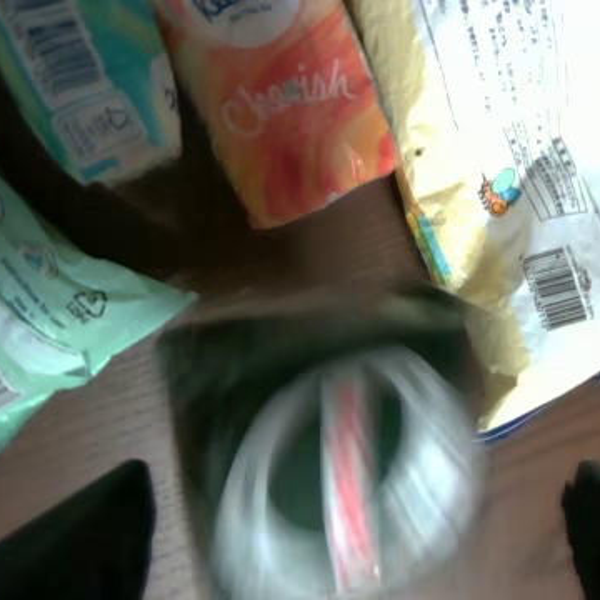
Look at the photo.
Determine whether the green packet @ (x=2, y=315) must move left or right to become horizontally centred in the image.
Right.

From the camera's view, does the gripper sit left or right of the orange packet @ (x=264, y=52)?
Right.

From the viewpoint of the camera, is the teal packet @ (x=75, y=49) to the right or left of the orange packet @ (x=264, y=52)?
Left.

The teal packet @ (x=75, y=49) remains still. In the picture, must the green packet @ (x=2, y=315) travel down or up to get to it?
Up.

